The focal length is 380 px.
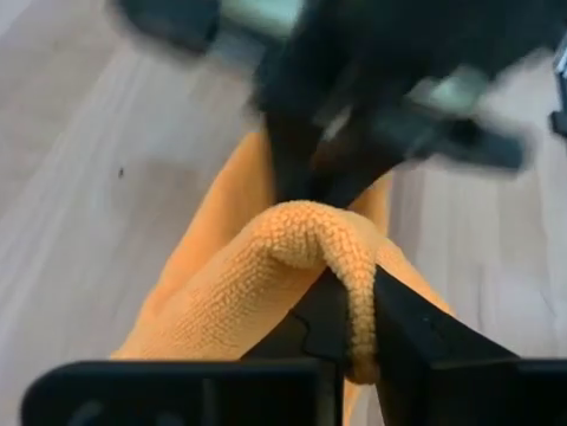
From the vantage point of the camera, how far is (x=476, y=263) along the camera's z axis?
0.251 metres

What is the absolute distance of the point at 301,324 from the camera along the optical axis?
69 millimetres

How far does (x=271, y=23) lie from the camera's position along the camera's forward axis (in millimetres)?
148

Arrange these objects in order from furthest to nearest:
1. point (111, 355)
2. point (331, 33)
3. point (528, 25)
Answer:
point (111, 355) → point (331, 33) → point (528, 25)

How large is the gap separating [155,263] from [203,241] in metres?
0.026

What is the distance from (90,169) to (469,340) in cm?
19.3

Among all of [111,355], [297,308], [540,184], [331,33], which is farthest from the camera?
[540,184]

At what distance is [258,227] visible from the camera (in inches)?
4.02

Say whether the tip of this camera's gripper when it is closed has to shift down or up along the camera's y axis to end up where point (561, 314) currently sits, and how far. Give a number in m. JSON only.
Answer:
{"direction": "down", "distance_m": 0.053}

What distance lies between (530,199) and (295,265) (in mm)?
281

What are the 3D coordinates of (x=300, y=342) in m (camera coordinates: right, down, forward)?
(0.003, 0.021, 0.063)

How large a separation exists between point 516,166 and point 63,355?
21.4 cm

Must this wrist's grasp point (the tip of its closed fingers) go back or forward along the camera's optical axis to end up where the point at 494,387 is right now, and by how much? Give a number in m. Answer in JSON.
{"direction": "back", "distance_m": 0.070}

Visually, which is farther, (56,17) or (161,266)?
(56,17)

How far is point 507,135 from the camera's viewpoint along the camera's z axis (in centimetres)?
16.6

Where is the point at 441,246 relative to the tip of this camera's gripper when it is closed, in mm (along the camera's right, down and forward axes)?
(85, 2, 140)

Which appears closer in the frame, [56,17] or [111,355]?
[111,355]

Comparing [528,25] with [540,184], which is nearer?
[528,25]

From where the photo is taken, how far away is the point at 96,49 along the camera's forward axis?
22.9cm

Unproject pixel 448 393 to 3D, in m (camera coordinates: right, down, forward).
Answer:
(0.022, 0.024, 0.049)

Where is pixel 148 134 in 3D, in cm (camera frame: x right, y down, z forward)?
(-7.3, -4.3, 21.7)

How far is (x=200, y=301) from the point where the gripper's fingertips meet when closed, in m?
0.044

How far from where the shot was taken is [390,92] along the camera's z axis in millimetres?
136

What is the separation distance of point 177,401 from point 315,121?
0.417 ft

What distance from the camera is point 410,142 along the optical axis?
5.92 inches

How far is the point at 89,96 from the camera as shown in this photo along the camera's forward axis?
216 millimetres

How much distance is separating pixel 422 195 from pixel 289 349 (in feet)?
0.735
